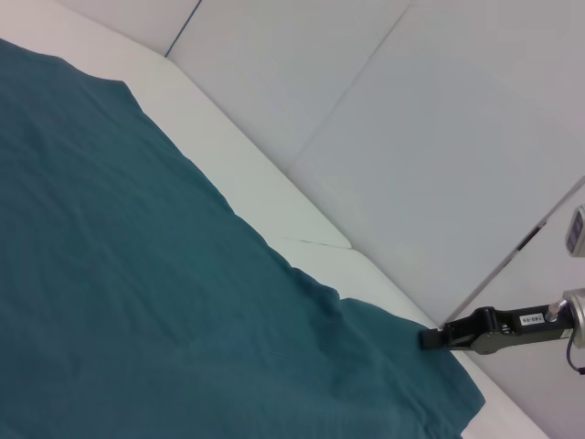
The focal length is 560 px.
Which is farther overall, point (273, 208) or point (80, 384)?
point (273, 208)

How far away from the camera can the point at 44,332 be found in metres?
0.301

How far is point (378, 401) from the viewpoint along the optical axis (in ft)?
1.522

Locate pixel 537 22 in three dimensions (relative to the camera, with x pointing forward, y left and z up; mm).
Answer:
(783, -350, 280)

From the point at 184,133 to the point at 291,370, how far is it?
44.4 centimetres

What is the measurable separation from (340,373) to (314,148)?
545mm

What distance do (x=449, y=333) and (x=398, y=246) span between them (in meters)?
0.263

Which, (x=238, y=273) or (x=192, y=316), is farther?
(x=238, y=273)

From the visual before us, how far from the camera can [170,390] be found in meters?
0.324

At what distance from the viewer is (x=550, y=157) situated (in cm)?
76.1

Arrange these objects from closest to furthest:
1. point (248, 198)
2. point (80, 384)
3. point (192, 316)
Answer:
1. point (80, 384)
2. point (192, 316)
3. point (248, 198)

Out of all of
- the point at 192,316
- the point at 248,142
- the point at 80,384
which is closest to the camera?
the point at 80,384

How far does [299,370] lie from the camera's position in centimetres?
44.3

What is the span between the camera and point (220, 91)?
3.486 feet

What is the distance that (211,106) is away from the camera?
1.028 metres

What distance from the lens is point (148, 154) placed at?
619mm

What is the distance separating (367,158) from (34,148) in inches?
21.91

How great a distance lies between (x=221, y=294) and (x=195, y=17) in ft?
2.590

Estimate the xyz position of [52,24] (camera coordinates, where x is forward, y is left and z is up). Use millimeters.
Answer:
(793, 329, 281)

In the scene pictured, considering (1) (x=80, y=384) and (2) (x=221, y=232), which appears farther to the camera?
(2) (x=221, y=232)

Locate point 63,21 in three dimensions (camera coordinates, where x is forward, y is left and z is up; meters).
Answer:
(0.838, 0.332, 0.301)

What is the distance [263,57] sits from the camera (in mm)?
1017

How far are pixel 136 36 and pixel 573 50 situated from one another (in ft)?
2.403
